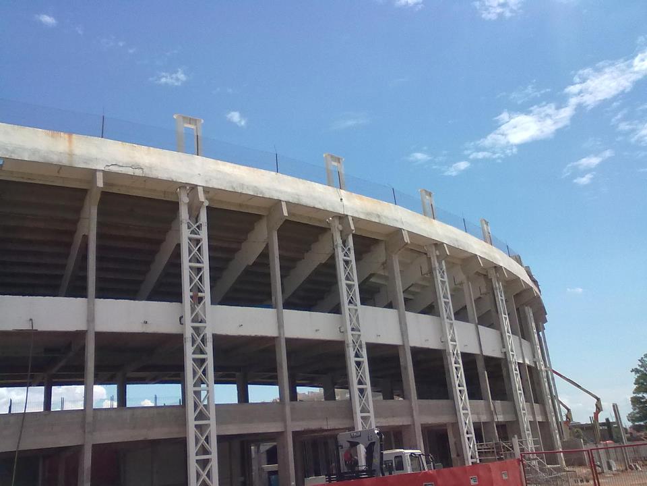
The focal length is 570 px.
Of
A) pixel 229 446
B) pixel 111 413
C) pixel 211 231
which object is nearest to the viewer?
pixel 111 413

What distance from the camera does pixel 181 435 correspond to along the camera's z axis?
19250 millimetres

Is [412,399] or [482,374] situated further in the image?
[482,374]

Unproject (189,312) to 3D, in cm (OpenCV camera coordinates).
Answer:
(-468, 244, 1984)

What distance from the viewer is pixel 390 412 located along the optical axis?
2498 centimetres

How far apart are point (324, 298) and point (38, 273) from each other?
1553 centimetres

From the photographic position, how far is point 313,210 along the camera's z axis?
24.3 meters

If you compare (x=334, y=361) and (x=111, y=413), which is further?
(x=334, y=361)

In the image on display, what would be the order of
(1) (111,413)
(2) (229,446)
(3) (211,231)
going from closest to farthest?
(1) (111,413) → (3) (211,231) → (2) (229,446)

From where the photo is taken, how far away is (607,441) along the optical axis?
43.6m

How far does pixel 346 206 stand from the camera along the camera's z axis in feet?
82.7

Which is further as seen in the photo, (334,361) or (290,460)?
(334,361)

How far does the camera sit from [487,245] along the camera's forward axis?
112ft

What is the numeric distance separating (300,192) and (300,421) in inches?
363

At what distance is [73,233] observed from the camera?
2325 centimetres

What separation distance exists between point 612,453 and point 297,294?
69.9 ft

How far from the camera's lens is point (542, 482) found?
83.5 ft

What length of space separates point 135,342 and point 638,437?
153 ft

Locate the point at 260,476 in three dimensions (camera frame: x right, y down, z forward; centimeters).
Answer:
(-401, 1486, 3609)

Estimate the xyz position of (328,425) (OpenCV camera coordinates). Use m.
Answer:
(0.20, 7.30, 22.72)

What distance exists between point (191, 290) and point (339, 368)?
52.6 feet

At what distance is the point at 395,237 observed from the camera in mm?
27703

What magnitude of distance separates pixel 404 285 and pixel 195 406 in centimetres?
1571
